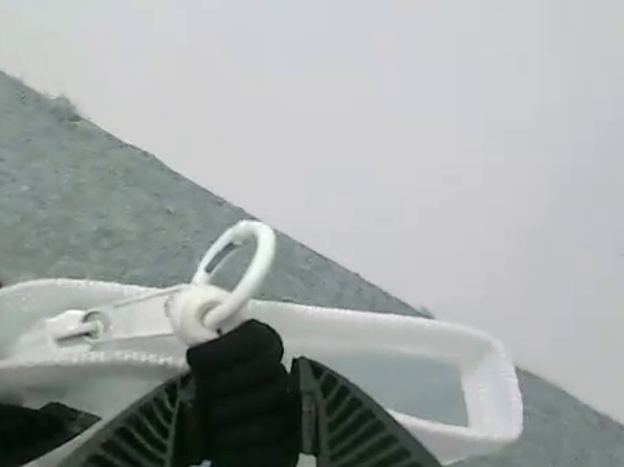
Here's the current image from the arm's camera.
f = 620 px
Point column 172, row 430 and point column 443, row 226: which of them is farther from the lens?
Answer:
point column 443, row 226
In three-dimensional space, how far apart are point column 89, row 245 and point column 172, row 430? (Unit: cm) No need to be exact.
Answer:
35 centimeters
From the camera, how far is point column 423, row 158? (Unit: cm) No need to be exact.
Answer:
49 centimeters
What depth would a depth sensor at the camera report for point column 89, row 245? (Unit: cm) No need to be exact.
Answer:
43 centimeters
